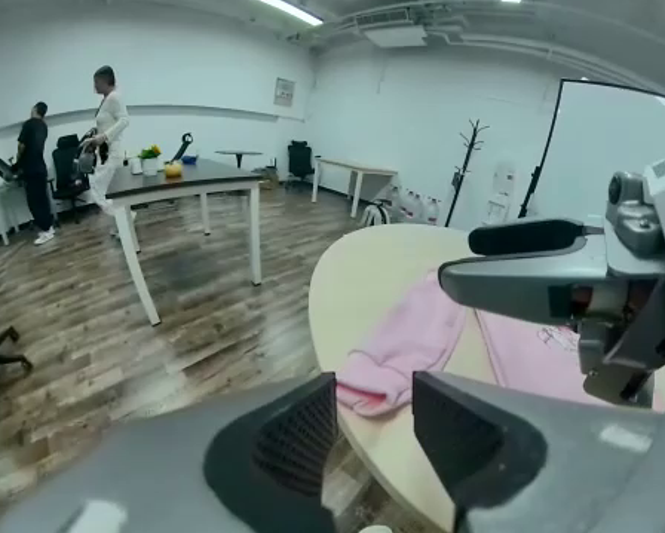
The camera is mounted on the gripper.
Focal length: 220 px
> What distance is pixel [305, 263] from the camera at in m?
Estimated at 1.95 metres.
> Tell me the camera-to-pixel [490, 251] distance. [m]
About 0.15 metres from the camera.
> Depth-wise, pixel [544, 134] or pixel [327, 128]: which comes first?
The nearer one is pixel [544, 134].
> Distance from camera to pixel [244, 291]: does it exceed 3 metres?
no
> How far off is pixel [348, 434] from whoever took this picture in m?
Estimated at 0.18 metres.
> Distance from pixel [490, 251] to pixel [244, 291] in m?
~1.57 metres
